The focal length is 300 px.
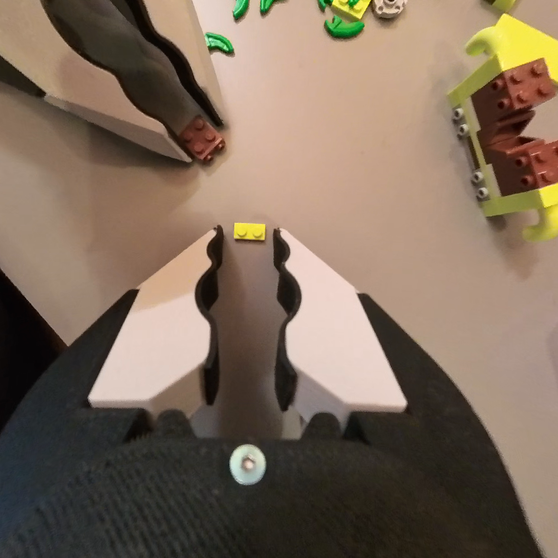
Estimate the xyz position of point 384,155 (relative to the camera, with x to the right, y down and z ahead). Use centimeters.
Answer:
(5.2, -6.4, 15.4)

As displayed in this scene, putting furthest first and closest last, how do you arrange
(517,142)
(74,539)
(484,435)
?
1. (517,142)
2. (484,435)
3. (74,539)

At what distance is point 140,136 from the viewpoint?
12.4cm

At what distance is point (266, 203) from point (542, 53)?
0.15m

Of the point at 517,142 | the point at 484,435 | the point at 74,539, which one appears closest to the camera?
the point at 74,539

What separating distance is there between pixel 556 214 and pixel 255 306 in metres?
0.13

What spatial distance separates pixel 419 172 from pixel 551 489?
6.82 inches

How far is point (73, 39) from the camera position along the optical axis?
0.14m

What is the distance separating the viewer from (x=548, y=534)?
0.583ft

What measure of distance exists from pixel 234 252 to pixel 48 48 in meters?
0.11

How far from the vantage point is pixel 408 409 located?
2.67 inches

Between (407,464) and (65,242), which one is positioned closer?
(407,464)

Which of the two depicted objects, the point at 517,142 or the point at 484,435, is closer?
the point at 484,435

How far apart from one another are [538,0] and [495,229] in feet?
0.37

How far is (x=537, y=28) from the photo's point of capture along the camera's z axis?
15.1cm

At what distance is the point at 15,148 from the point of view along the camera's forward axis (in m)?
0.14

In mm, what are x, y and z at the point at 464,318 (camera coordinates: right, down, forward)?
(92, 19, 165)

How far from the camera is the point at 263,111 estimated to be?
5.84 inches

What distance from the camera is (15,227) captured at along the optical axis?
0.15 m

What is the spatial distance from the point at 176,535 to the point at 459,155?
0.18 metres

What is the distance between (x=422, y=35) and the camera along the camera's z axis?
0.487 ft

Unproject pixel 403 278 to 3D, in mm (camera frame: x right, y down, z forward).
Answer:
(62, -2, 161)
